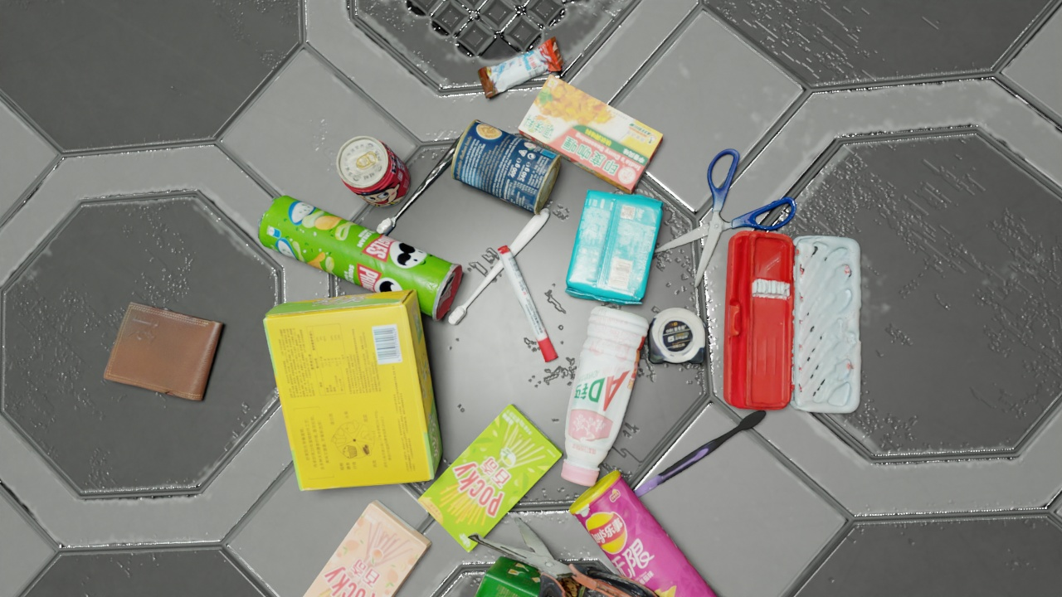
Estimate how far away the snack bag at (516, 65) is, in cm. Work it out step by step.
Opposite edges: (480, 82), (560, 52)
True size ≈ 10.3 cm
Size in the image = √((560 - 480)² + (82 - 52)²) = 85 px
Focal length ≈ 760 px
Distance from the camera = focal length × true size / size in the image = 760 × 10.3 / 85 = 92.1 cm
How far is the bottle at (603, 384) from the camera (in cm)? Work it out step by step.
Opposite edges: (622, 310), (577, 484)
True size ≈ 20.3 cm
Size in the image = √((622 - 577)² + (484 - 310)²) = 180 px
Distance from the camera = focal length × true size / size in the image = 760 × 20.3 / 180 = 85.7 cm
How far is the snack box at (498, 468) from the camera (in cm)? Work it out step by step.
Opposite edges: (537, 428), (442, 526)
True size ≈ 15.8 cm
Size in the image = √((537 - 442)² + (526 - 428)²) = 136 px
Distance from the camera = focal length × true size / size in the image = 760 × 15.8 / 136 = 88.3 cm
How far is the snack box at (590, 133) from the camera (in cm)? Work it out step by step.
Opposite edges: (533, 101), (648, 164)
True size ≈ 15.5 cm
Size in the image = √((648 - 533)² + (164 - 101)²) = 131 px
Distance from the camera = focal length × true size / size in the image = 760 × 15.5 / 131 = 89.9 cm
